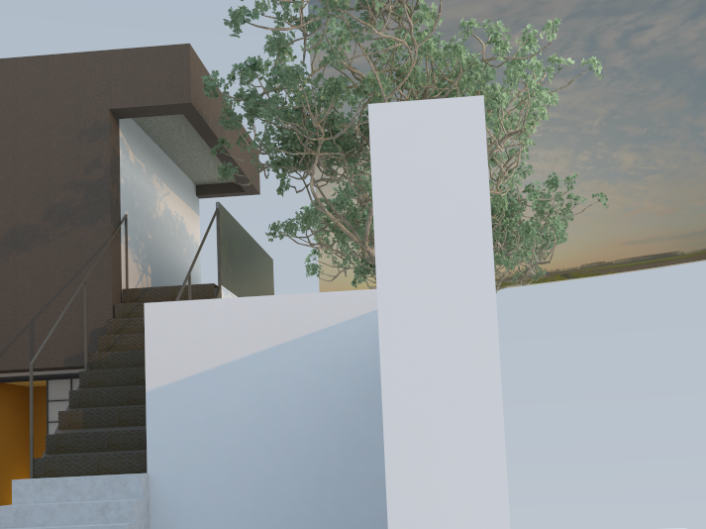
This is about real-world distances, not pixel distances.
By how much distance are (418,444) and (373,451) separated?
13.3ft

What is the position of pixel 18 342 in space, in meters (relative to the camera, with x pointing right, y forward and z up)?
(-3.86, 10.26, -0.91)

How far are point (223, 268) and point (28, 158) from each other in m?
2.60

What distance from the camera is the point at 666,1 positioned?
2052cm

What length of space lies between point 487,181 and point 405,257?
46 cm

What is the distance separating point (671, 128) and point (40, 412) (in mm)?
14635

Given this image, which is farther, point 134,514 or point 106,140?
point 106,140

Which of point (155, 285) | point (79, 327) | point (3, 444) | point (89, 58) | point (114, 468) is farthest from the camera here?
point (3, 444)

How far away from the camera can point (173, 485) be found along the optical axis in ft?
24.8

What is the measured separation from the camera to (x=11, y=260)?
10480 millimetres

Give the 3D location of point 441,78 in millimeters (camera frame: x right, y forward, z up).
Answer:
(967, 9781, 2007)

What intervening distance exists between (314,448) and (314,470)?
7.4 inches

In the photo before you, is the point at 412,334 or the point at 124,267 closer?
the point at 412,334

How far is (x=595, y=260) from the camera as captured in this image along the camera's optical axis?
66.8ft

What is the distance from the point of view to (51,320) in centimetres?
1027

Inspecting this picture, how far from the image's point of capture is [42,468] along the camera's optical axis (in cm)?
791

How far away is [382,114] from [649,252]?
17.3 metres

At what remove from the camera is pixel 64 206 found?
415 inches

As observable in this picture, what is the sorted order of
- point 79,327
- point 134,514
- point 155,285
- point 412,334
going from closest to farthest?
point 412,334
point 134,514
point 79,327
point 155,285

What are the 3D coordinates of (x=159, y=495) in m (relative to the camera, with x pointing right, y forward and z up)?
(-1.69, 7.55, -2.02)

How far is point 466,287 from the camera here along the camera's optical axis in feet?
11.7

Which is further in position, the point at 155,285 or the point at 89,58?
the point at 155,285

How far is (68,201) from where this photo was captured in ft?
34.6
